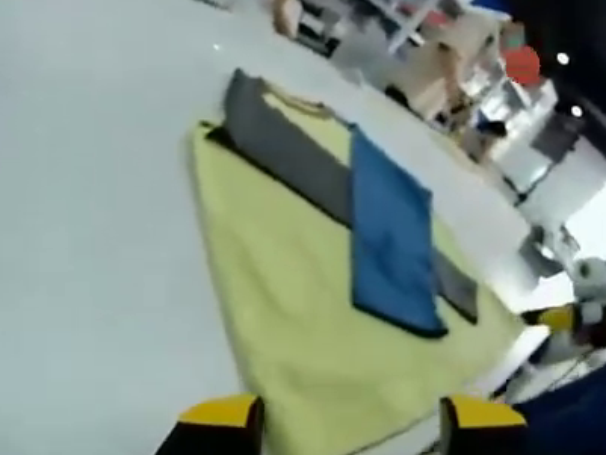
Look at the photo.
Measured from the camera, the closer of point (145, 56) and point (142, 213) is point (142, 213).
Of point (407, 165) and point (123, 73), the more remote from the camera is point (407, 165).
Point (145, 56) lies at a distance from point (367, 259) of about 0.339 m.
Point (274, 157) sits 0.279 m from the camera.
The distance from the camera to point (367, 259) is 0.250 m.
